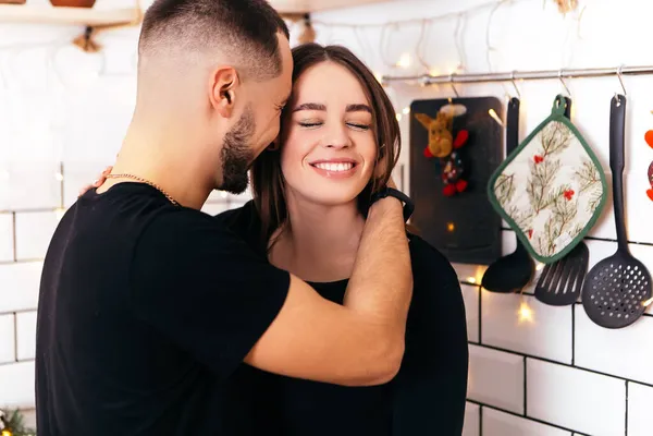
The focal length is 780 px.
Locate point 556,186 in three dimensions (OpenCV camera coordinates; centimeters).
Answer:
(40, -5, 134)

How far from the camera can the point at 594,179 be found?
1.28m

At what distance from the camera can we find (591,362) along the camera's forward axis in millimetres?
1328

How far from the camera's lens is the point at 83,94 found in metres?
1.75

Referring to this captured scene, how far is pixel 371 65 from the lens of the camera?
171cm

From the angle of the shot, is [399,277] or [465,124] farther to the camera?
[465,124]

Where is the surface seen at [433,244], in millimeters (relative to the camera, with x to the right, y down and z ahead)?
(215, 54, 1569)

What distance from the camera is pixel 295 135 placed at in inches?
48.3

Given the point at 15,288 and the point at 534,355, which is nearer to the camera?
the point at 534,355

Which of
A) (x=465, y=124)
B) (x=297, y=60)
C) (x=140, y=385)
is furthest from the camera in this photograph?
(x=465, y=124)

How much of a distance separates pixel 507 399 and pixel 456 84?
24.1 inches

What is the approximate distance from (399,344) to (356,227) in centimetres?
34

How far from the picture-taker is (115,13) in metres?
1.63

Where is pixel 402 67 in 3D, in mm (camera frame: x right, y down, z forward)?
(159, -316, 1640)

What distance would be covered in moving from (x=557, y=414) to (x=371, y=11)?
91 cm

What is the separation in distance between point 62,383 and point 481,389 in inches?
33.4

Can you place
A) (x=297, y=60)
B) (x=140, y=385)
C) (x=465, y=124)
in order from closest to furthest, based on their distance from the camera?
(x=140, y=385)
(x=297, y=60)
(x=465, y=124)

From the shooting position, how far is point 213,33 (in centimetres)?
103

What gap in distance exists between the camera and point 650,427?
1.25 metres

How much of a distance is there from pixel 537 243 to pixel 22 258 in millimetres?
1084

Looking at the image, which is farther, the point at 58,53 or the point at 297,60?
the point at 58,53

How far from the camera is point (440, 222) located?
5.09 feet

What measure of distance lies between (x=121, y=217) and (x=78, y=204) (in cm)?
12
